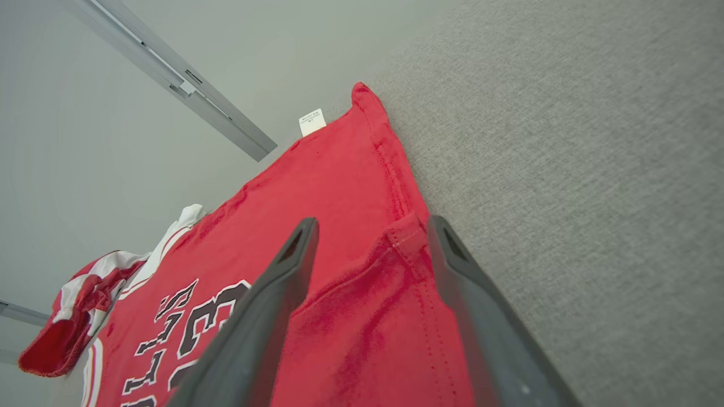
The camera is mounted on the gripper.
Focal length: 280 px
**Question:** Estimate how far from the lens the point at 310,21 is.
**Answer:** 55.6 cm

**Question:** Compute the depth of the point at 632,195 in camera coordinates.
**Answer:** 10.5 cm

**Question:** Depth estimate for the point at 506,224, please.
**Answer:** 12.6 cm

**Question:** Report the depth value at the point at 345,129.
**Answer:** 24.7 cm

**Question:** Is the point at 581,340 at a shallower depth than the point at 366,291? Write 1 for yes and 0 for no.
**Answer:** 1

